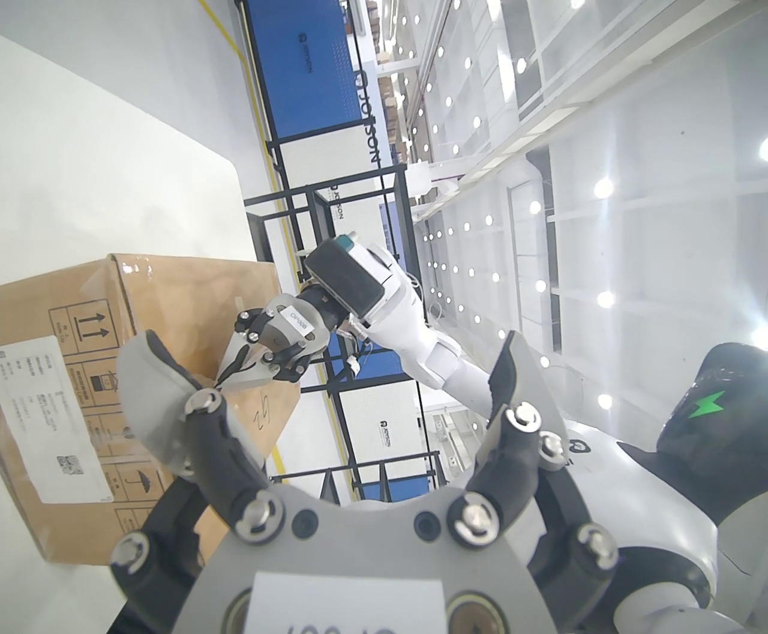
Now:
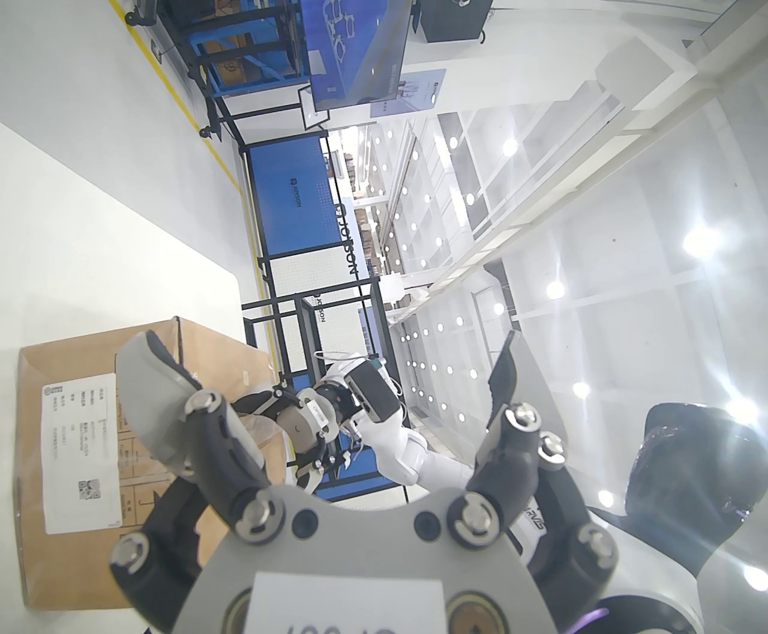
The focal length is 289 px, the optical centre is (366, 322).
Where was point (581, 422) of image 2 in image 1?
[598, 332]
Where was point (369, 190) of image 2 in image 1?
[396, 51]
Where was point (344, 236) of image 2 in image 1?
[365, 114]
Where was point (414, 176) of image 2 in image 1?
[454, 32]
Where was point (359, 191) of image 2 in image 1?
[384, 53]
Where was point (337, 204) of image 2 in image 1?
[357, 71]
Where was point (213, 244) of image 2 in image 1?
[213, 125]
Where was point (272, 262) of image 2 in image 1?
[283, 146]
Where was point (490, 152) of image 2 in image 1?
[553, 3]
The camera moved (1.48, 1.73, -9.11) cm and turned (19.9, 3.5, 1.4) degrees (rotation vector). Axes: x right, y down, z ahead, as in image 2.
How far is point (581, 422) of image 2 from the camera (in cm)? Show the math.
Same point in image 1: (598, 332)
Lens distortion: too large to triangulate
Depth by eye ≈ 435.4 cm
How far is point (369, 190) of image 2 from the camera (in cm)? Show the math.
Same point in image 1: (396, 51)
Lens distortion: too large to triangulate
Depth by eye ≈ 618.4 cm
